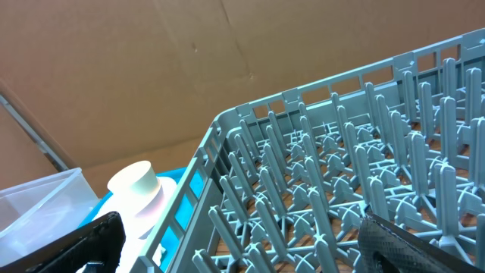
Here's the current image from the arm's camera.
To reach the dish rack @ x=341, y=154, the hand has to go right.
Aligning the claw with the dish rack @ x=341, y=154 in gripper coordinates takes 15cm right and 11cm down.
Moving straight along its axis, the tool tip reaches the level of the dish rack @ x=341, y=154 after 26cm.
